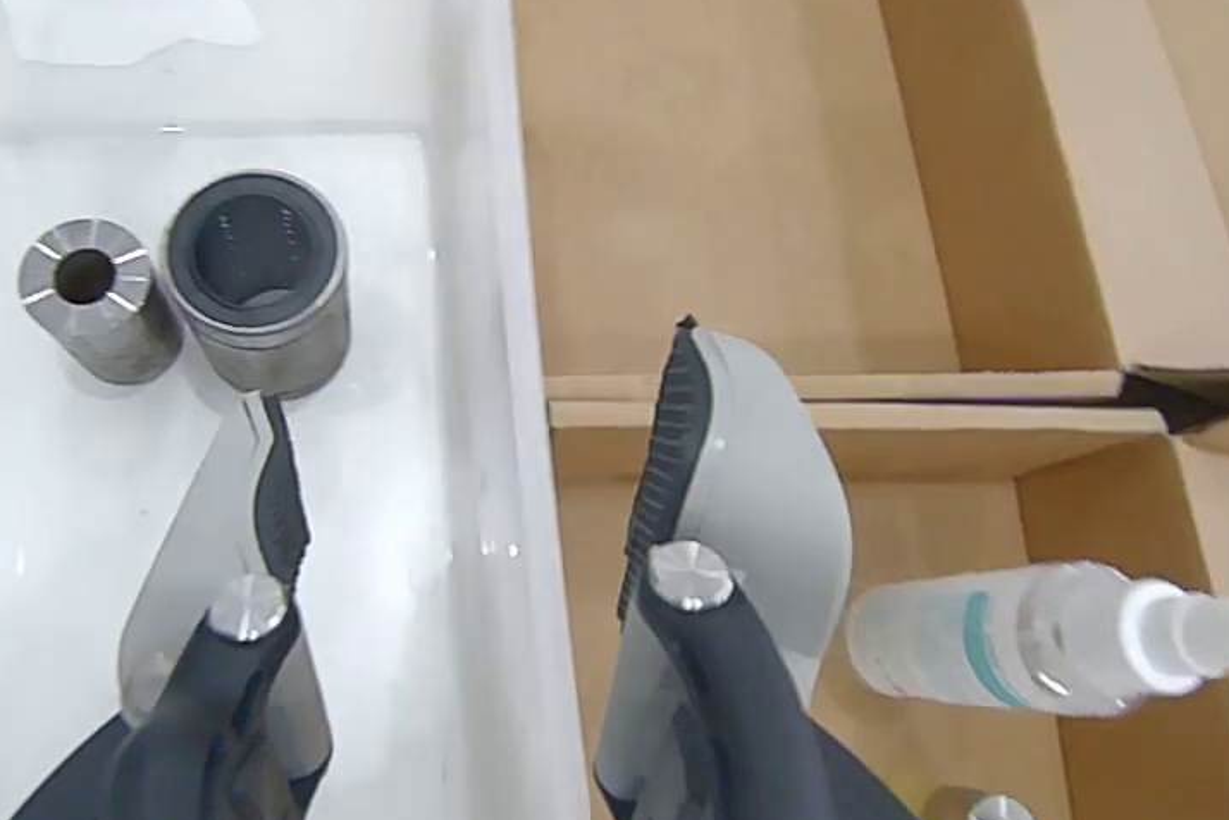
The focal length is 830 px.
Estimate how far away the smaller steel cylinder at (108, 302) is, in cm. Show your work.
Actual size ~ 5.7 cm
Endpoints: (40, 234), (171, 365)
Size in the image = sqrt((171 - 40)**2 + (365 - 234)**2) = 185 px
Depth = focal length * actual size / size in the image = 830 * 5.7 / 185 = 25.6 cm
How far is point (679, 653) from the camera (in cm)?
8.2
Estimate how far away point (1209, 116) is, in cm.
41.8
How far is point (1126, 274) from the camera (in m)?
0.29
